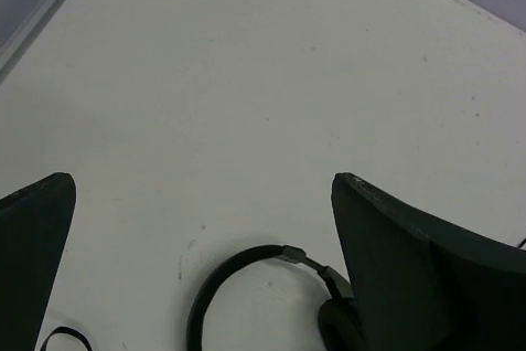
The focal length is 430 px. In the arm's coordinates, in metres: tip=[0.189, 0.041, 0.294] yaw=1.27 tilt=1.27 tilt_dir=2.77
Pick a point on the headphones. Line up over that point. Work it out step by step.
Headphones: pixel (340, 326)
Going straight down, the gripper lands at: (143, 260)
Offset right in the image ≈ 0.195 m
Offset up in the image ≈ -0.060 m
Image right, in the arm's axes = (cos(yaw), sin(yaw)) = (cos(1.27), sin(1.27)) = (0.296, 0.955)
Image up, in the arm's axes = (-sin(yaw), cos(yaw)) = (-0.955, 0.296)
Move = offset right × image right + offset up × image up = 0.195 × (0.296, 0.955) + (-0.060) × (-0.955, 0.296) = (0.115, 0.168) m
New position = tip + move = (0.189, 0.041) + (0.115, 0.168) = (0.304, 0.209) m
Distance to move = √(0.115² + 0.168²) = 0.204 m
Lined up before the move (within 0.02 m)? 0.204 ≥ 0.02, so no
